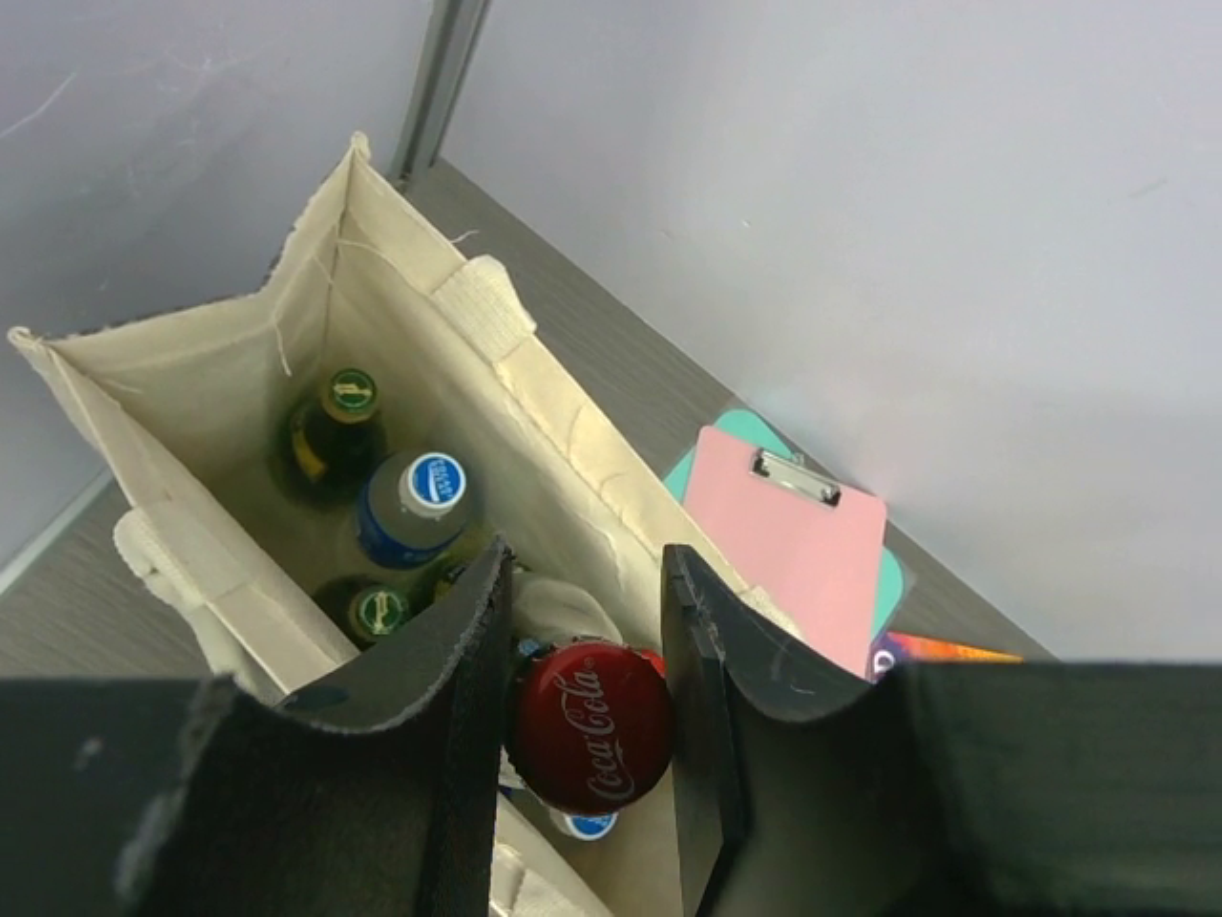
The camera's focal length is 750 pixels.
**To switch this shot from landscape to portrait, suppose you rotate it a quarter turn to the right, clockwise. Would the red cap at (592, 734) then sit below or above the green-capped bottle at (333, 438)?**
Below

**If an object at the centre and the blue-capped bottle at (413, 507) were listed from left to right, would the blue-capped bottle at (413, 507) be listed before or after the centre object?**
Before

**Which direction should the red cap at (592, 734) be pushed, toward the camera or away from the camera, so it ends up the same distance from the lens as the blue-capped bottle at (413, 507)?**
Away from the camera

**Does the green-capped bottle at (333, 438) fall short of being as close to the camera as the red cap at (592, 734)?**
Yes

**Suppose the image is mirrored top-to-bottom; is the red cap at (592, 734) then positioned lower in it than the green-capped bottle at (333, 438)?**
No

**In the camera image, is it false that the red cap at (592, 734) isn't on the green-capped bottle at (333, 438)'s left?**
No

